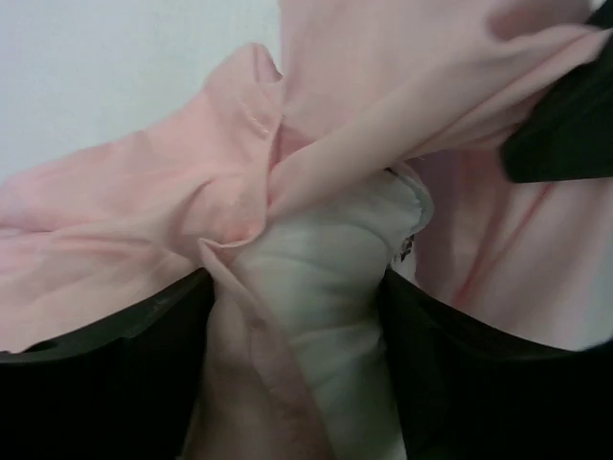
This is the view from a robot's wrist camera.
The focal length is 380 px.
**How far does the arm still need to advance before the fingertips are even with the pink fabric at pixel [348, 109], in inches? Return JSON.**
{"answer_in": 0.6}

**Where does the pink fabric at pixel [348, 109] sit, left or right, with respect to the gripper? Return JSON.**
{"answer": "right"}

